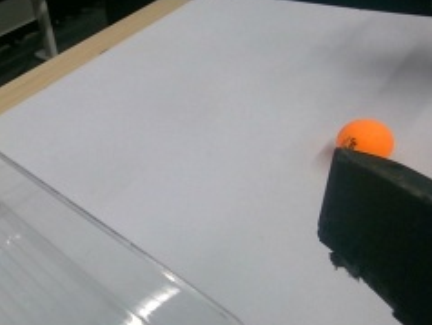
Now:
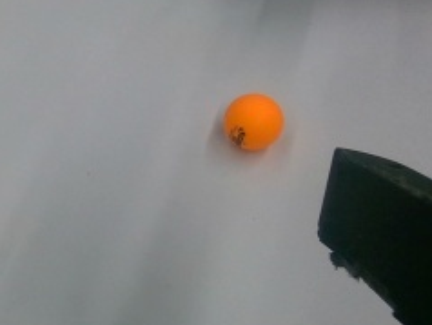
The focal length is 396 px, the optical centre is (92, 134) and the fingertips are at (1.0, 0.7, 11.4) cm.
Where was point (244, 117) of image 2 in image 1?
[357, 132]
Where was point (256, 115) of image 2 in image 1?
[369, 132]
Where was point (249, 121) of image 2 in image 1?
[362, 135]
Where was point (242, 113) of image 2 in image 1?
[355, 129]
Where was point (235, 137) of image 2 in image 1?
[346, 146]
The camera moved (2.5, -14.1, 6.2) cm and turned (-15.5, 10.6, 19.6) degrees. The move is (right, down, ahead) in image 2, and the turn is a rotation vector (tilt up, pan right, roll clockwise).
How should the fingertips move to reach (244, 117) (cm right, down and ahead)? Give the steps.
Match in image 1: (357, 132)
Lens distortion: small
Without the rotation = (357, 132) rotated by (15.5, -10.6, -19.6) degrees = (243, -46)
Shift in y = -46 - 117 = -163 px
Pixels from centre = -46 - 134 = -180 px
Depth = (focal length * move down - pixels from centre * move ahead) / shift = (396 * (-14.1) - (-180) * 6.2) / (-163) = (-5583.6 - (-1116)) / (-163) = -4467.6 / (-163) = 27.4 cm
Right of the camera = (x - centre x) * depth / focal length = (244 - 92) * 27.4 / 396 = 10.5 cm
Down from the camera = (y - centre y) * depth / focal length = (117 - 134) * 27.4 / 396 = -1.2 cm
Offset = (right, down, depth) - fingertips = (10.5, -1.2, 27.4) - (1.0, 0.7, 11.4) = (9.5, -1.9, 16.0) cm
Between the fingers? no
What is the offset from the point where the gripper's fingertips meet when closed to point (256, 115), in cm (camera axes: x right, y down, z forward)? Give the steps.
Match in image 1: (369, 132)
Lens distortion: small
Without the rotation = (369, 132) rotated by (15.5, -10.6, -19.6) degrees = (253, -50)
Shift in y = -50 - 115 = -165 px
Pixels from centre = -50 - 134 = -184 px
Depth = (focal length * move down - pixels from centre * move ahead) / shift = (396 * (-14.1) - (-184) * 6.2) / (-165) = (-5583.6 - (-1140.8)) / (-165) = -4442.8 / (-165) = 26.9 cm
Right of the camera = (x - centre x) * depth / focal length = (256 - 92) * 26.9 / 396 = 11.1 cm
Down from the camera = (y - centre y) * depth / focal length = (115 - 134) * 26.9 / 396 = -1.3 cm
Offset = (right, down, depth) - fingertips = (11.1, -1.3, 26.9) - (1.0, 0.7, 11.4) = (10.1, -2.0, 15.5) cm
Between the fingers? no
